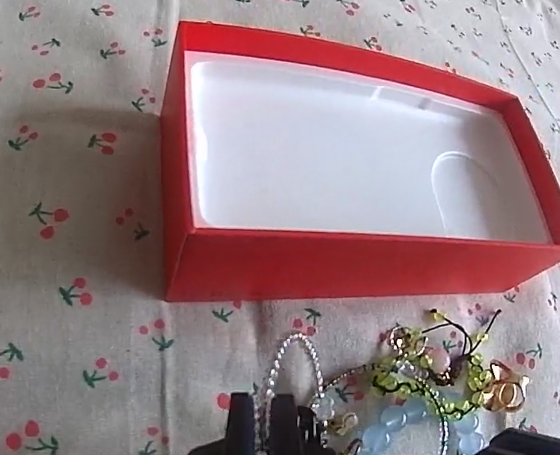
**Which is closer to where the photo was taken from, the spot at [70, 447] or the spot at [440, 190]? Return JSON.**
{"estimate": "spot at [70, 447]"}

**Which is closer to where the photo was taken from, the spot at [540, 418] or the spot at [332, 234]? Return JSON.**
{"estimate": "spot at [332, 234]"}

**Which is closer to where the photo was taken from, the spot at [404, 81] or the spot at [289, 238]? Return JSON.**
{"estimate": "spot at [289, 238]"}

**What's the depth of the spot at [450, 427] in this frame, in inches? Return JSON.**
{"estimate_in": 7.2}

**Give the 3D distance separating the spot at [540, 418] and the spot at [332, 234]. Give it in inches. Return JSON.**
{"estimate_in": 6.6}

